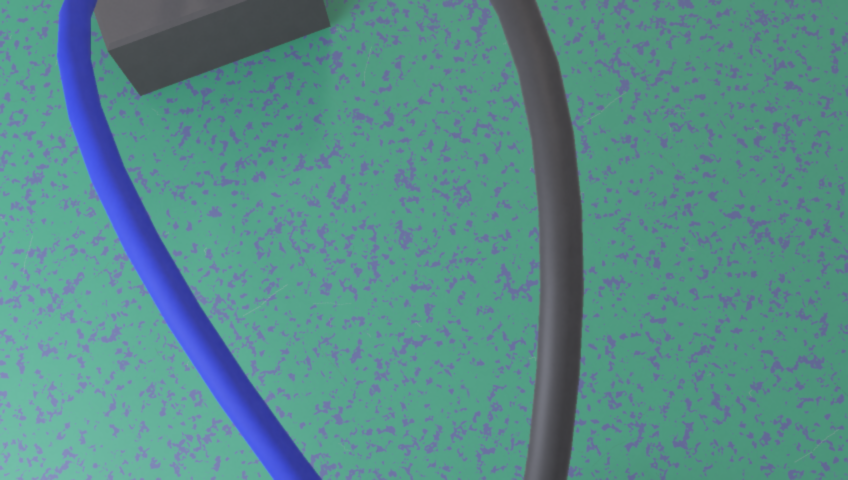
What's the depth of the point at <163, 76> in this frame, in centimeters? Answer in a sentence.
The point at <163, 76> sits about 66.0cm away.
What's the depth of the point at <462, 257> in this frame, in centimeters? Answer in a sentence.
The point at <462, 257> sits about 65.4cm away.
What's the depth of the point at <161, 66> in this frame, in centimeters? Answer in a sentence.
The point at <161, 66> sits about 64.8cm away.
